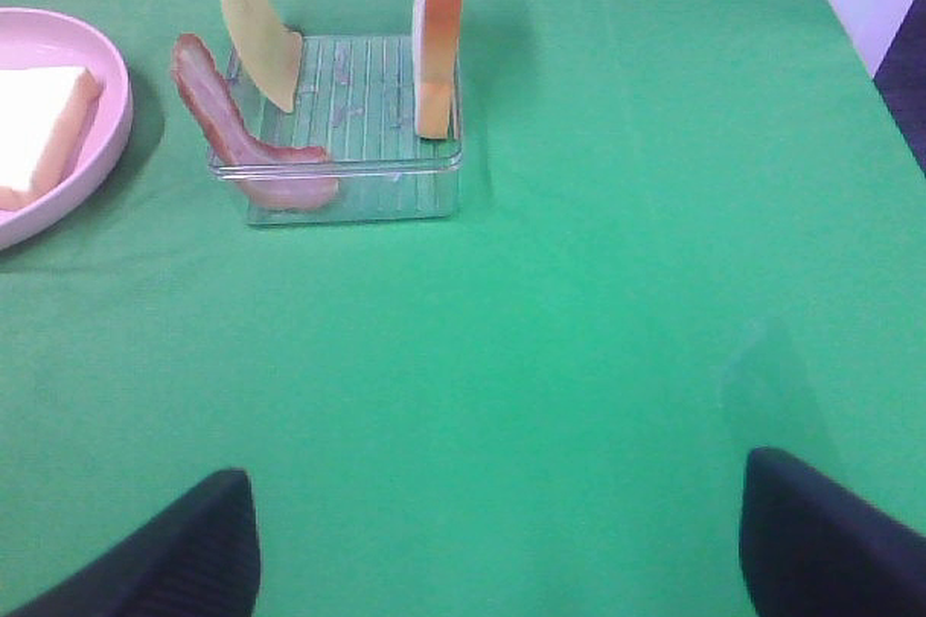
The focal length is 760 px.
Operator question: is the bare green cloth @ (503,358) on the right of the gripper? Write 1 for yes and 0 for no.
=> 1
if the hand moves 110 mm straight ahead, does it still fall short of the bare green cloth @ (503,358)
Write 1 for yes and 0 for no.
=> 1
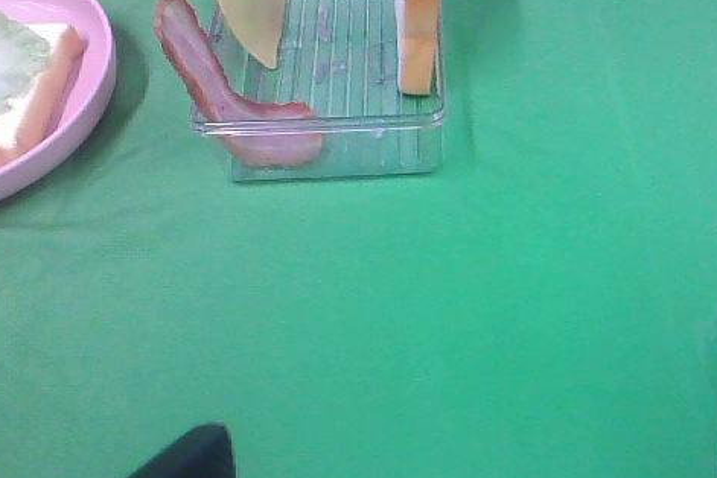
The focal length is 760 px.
Operator question: is the upright bread slice @ (419,9) on the right of the gripper? Write 1 for yes and 0 for no.
=> 0
if the hand moves 580 mm straight ahead, does it still fall short of the upright bread slice @ (419,9)
Write 1 for yes and 0 for no.
=> 0
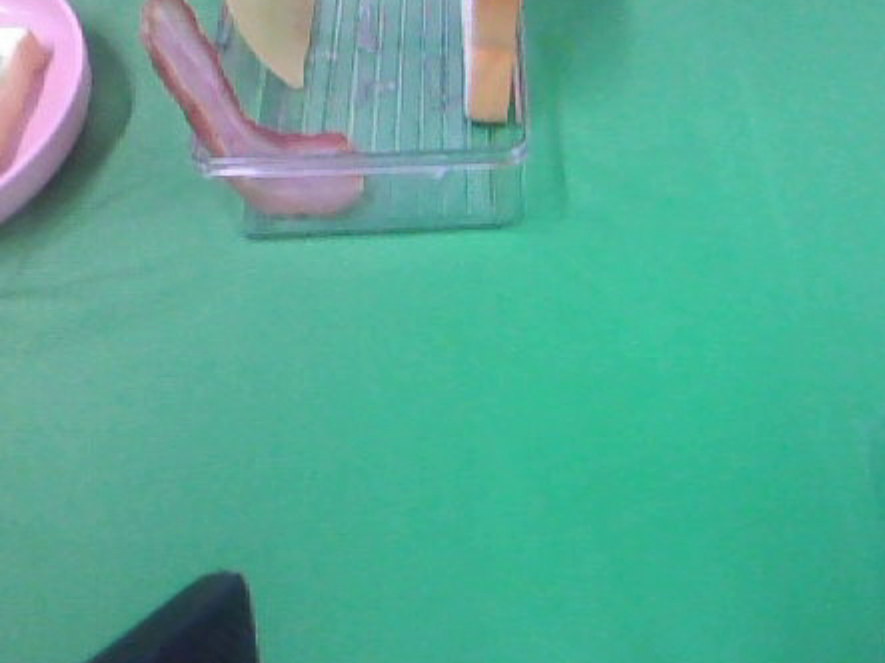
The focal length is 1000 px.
Operator question: is the food tray @ (370,166) on the right of the gripper? Write 1 for yes and 0 for no.
=> 0
if the hand moves 730 mm straight ahead, does it still fall short of the food tray @ (370,166)
Write 1 for yes and 0 for no.
=> 0
